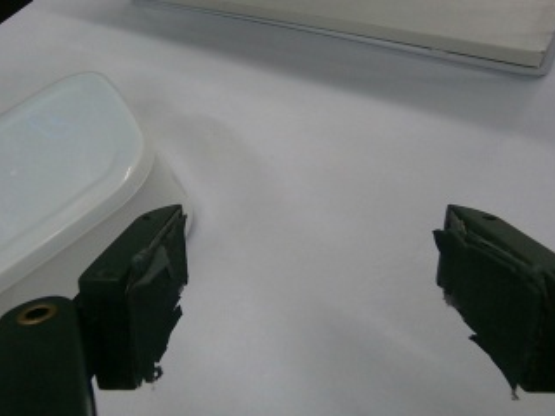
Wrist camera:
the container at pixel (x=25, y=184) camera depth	17.1 cm
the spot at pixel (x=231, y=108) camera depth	26.4 cm
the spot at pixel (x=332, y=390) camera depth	15.3 cm
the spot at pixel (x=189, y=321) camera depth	18.6 cm
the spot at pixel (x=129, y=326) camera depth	6.9 cm
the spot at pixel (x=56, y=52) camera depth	38.1 cm
